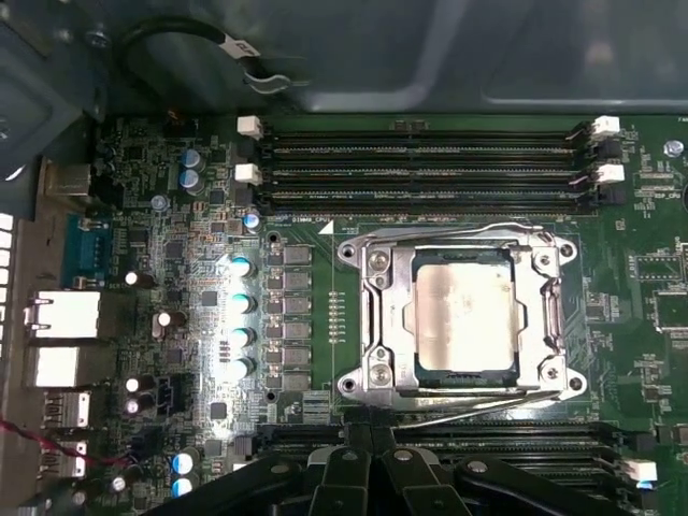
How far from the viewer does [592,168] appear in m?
0.177

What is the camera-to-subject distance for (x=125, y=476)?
6.45 inches

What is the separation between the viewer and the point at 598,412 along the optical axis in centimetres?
17.7

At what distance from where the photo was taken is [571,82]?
0.562ft

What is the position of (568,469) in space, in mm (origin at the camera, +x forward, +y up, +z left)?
(170, -83, -91)

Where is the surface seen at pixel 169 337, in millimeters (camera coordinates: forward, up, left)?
(180, -31, 74)

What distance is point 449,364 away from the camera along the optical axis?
0.563 ft

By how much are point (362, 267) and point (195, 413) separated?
93 millimetres

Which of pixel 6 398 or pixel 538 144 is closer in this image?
pixel 6 398

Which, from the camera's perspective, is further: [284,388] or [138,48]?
[284,388]

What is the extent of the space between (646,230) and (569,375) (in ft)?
0.244

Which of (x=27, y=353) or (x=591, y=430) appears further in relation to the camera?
(x=591, y=430)

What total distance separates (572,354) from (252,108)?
17.6 centimetres

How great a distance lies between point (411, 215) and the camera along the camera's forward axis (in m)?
0.186

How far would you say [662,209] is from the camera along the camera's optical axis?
188mm

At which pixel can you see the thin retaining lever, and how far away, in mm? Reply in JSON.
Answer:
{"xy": [447, 417], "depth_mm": 175}

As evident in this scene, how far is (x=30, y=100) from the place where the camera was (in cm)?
12.4

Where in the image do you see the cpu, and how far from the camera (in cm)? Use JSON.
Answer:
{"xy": [468, 316], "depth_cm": 17.4}

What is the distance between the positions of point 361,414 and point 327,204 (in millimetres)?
89
